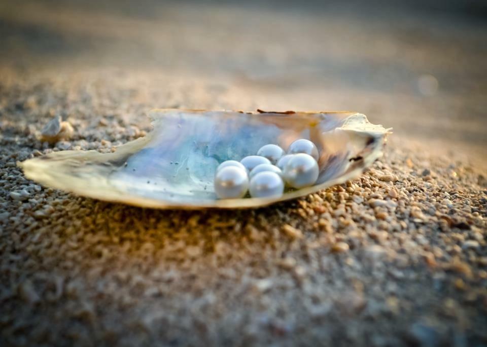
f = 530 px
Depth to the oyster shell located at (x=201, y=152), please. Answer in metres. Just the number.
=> 0.157
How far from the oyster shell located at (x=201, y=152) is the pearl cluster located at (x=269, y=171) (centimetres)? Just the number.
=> 2.8
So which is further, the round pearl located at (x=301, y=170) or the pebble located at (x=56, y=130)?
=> pebble
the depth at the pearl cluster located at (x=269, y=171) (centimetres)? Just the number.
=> 13.7
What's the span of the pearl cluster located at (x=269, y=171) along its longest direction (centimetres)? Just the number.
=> 2.8
